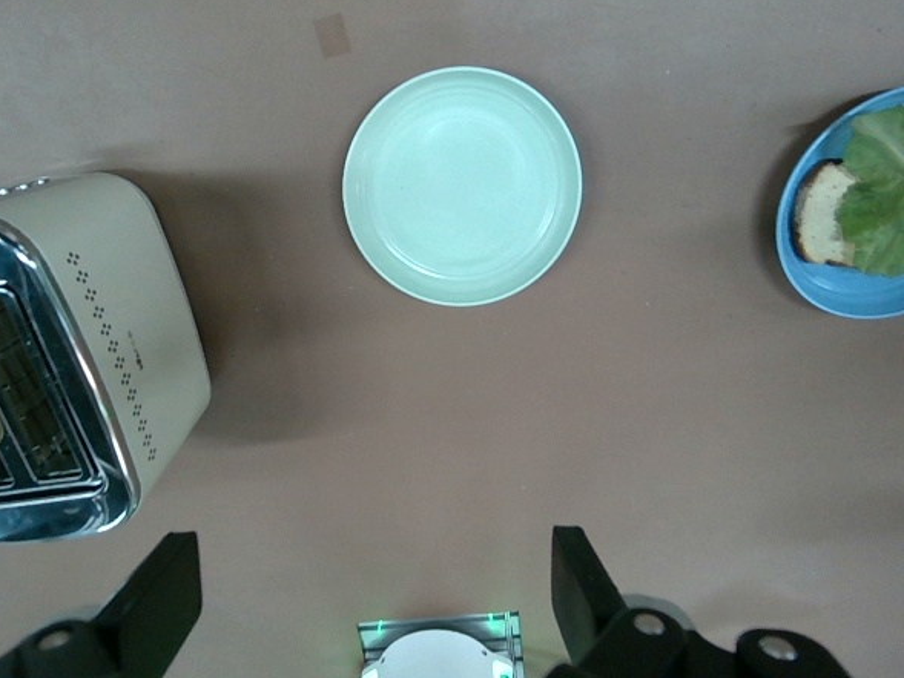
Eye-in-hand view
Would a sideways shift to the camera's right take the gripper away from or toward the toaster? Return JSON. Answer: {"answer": "away from"}
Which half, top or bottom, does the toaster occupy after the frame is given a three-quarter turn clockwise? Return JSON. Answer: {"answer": "bottom"}
